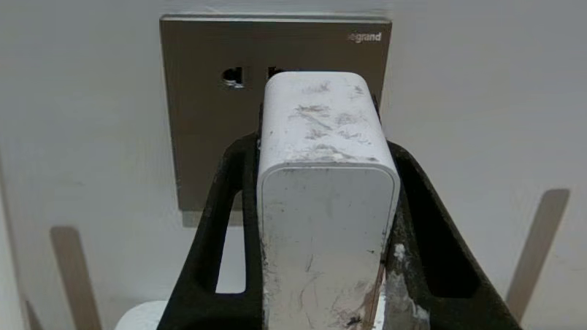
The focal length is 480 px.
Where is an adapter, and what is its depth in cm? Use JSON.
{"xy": [326, 209], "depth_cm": 9.9}
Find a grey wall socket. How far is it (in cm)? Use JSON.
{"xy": [211, 130], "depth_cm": 20.3}
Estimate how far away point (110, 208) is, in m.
0.229
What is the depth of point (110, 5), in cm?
18.4
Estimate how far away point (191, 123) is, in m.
0.201
